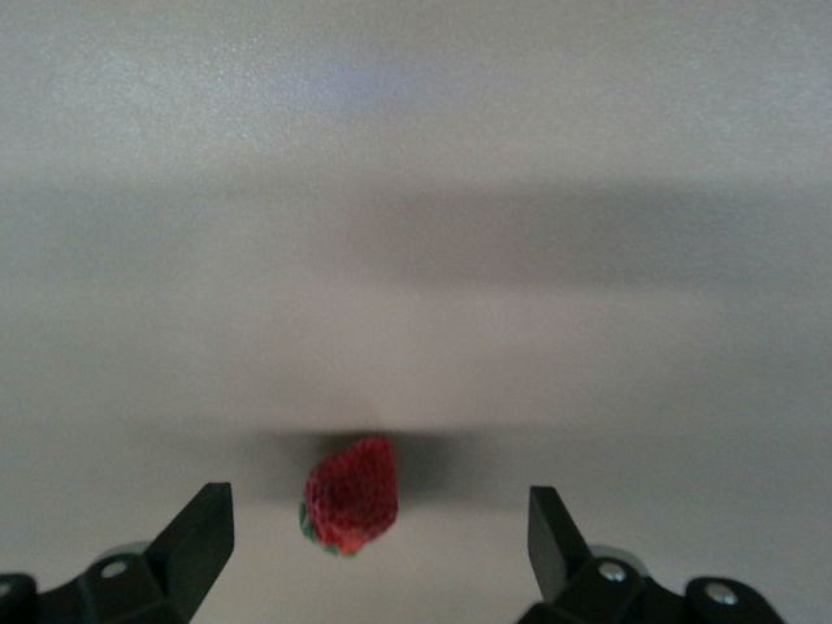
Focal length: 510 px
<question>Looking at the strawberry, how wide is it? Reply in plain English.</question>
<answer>Looks like 31 millimeters.</answer>
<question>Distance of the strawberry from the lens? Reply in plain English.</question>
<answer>It's about 157 millimeters away.</answer>
